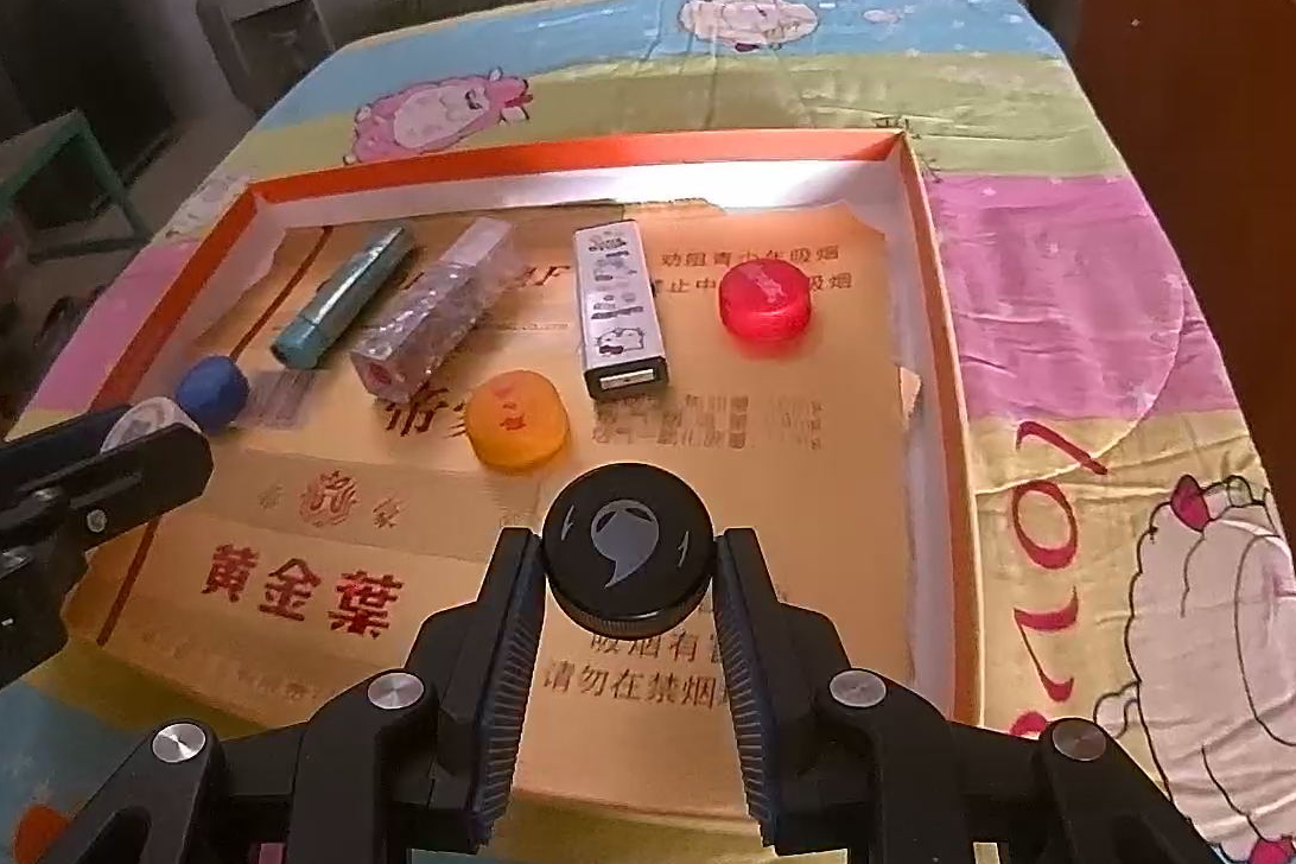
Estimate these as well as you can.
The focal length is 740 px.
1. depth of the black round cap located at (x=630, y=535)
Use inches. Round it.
~5 inches
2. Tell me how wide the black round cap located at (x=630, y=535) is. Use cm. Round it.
~3 centimetres
